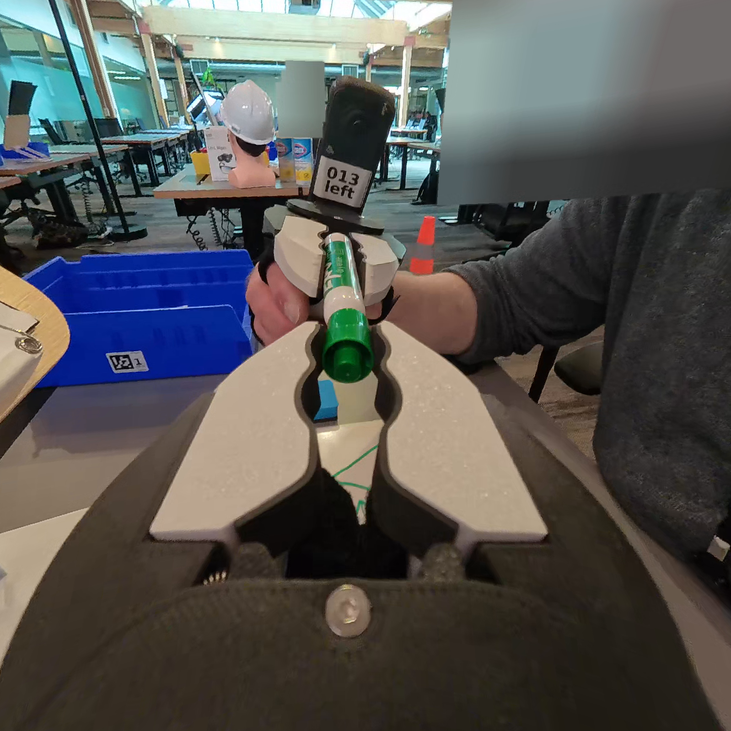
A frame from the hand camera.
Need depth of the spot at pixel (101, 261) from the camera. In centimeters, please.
54.3 centimeters.
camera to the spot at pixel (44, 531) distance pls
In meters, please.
0.286 meters.
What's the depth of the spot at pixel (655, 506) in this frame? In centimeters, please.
30.0 centimeters.
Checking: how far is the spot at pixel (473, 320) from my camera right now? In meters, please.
0.430 meters.
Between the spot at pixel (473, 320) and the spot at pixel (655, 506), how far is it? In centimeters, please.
23.0 centimeters.
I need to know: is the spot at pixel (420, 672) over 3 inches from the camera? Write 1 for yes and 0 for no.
0
